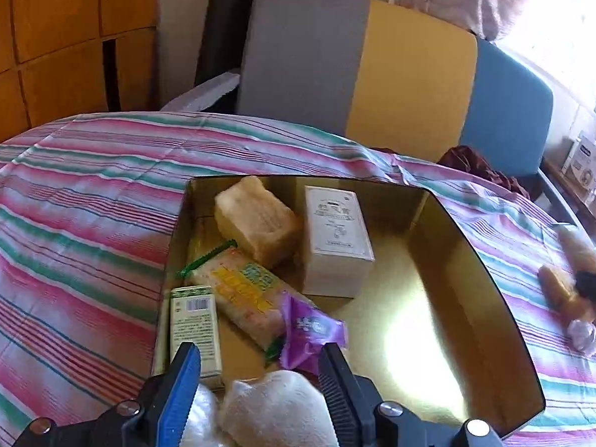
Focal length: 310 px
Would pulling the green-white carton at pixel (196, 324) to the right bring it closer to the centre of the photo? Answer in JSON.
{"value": "yes"}
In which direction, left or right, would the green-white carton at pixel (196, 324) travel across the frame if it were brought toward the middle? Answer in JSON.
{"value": "right"}
